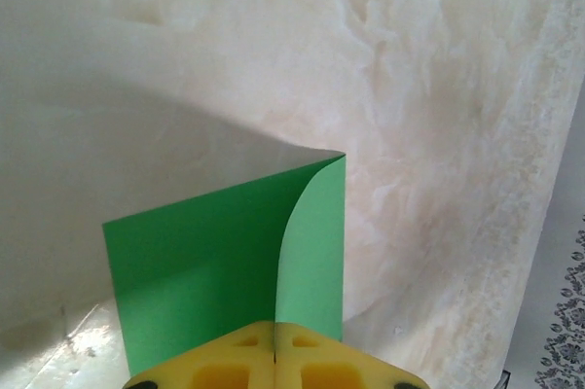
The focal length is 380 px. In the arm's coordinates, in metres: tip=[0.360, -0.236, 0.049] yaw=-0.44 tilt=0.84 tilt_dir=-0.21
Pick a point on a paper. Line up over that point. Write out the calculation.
Paper: at (211, 259)
Going straight down, the gripper lands at: (196, 295)
Error right in the picture: about 0.006 m
Error up in the picture: about 0.011 m
Picture right, in the arm's axes = (cos(yaw), sin(yaw)) = (cos(-0.44), sin(-0.44)) = (0.905, -0.426)
Picture up, in the arm's axes = (-sin(yaw), cos(yaw)) = (0.426, 0.905)
Move = error right * picture right + error up * picture up = 0.006 * (0.905, -0.426) + 0.011 * (0.426, 0.905) = (0.010, 0.007) m
Target = tip + move = (0.360, -0.236) + (0.010, 0.007) = (0.370, -0.229) m
Distance to move = sqrt(0.010^2 + 0.007^2) = 0.012 m
Lined up already (within 0.02 m)? 0.012 < 0.02, so yes
